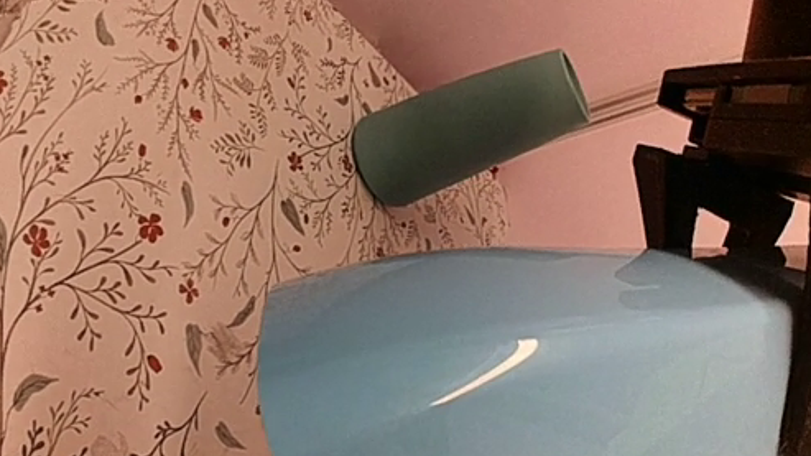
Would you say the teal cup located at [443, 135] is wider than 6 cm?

yes

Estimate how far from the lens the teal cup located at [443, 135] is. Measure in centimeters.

The depth is 48.6 cm.

